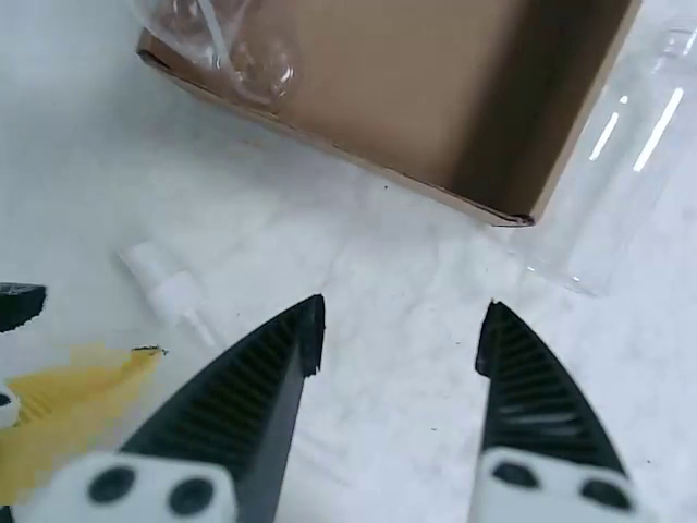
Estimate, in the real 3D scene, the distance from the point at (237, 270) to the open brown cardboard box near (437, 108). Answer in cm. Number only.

12.3

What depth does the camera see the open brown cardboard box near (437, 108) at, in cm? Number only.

23.3

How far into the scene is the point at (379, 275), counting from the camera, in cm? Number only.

23.6

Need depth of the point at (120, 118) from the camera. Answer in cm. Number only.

23.8

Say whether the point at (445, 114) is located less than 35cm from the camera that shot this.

Yes

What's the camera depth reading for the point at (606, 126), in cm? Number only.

23.3

